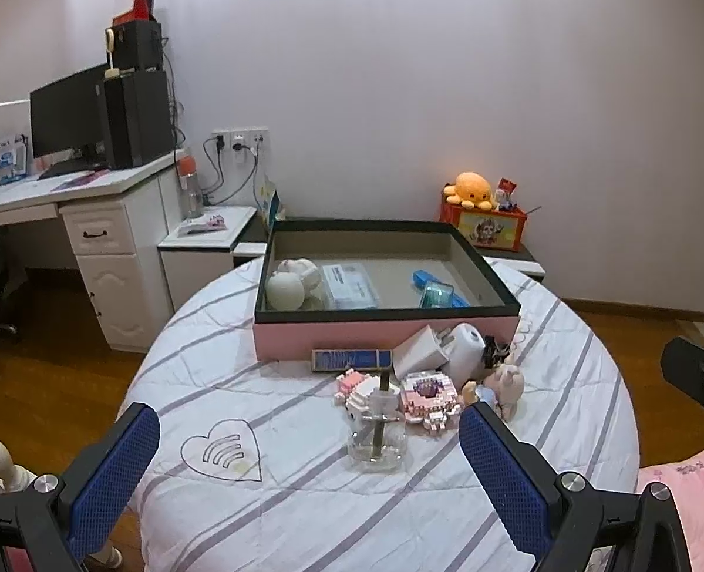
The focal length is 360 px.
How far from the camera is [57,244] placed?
5.343 feet

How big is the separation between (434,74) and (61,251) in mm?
2201

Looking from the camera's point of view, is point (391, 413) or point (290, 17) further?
point (290, 17)

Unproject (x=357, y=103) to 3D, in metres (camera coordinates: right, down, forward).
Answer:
(0.041, -0.724, 1.313)

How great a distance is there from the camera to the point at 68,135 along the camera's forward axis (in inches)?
44.86

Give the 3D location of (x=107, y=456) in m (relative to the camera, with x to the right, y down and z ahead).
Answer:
(-0.059, 0.042, 0.067)

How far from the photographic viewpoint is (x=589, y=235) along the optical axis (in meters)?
1.557

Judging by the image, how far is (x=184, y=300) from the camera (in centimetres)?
133.5

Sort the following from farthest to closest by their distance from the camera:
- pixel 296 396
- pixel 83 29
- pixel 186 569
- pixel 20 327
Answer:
pixel 20 327
pixel 83 29
pixel 296 396
pixel 186 569

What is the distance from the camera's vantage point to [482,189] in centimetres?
127.2

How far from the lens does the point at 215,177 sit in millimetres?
1450

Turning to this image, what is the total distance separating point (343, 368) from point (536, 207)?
1525mm

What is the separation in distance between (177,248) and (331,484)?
3.904ft

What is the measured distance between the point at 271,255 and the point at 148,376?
0.220m

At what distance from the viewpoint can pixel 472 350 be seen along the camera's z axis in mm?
318

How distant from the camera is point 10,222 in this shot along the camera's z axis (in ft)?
3.102

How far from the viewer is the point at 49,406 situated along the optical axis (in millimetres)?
971

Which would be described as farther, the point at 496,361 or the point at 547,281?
the point at 547,281

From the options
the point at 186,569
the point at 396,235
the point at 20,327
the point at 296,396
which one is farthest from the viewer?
the point at 20,327

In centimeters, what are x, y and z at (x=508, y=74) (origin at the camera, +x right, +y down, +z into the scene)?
(67.9, -87.4, 121.8)

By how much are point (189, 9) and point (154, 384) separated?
5.046 feet

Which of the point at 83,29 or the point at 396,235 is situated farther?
the point at 83,29

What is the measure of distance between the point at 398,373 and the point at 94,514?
30.0 centimetres
